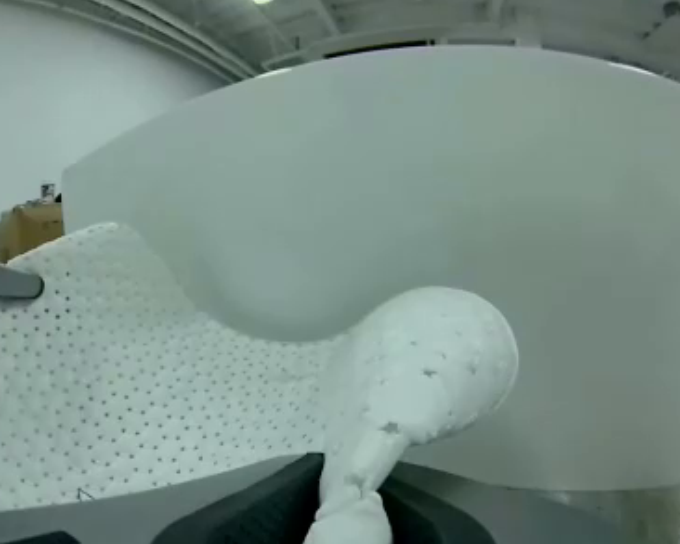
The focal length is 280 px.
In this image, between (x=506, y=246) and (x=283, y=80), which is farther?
(x=283, y=80)

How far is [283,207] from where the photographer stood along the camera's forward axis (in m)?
0.346

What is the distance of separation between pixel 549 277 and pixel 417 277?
144 millimetres

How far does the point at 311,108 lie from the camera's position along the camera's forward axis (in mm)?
318

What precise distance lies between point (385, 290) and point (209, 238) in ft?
0.863

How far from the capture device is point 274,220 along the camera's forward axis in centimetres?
35.3

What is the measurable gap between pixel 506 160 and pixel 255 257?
1.039ft

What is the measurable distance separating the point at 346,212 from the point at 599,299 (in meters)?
0.299

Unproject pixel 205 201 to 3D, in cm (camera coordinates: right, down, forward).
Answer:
(-19.3, -10.5, 38.6)

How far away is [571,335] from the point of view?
256 millimetres

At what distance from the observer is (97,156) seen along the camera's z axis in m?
0.468

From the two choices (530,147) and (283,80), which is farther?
(283,80)

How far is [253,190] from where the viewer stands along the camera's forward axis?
35.7 centimetres

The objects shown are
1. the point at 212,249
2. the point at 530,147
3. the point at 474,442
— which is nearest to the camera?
the point at 530,147

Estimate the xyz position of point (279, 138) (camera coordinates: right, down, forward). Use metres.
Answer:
(-0.074, -0.167, 0.336)

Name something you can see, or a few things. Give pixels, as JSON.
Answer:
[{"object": "mat", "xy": [355, 524]}]

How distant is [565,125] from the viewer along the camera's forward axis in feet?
0.767

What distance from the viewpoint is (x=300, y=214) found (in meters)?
0.341
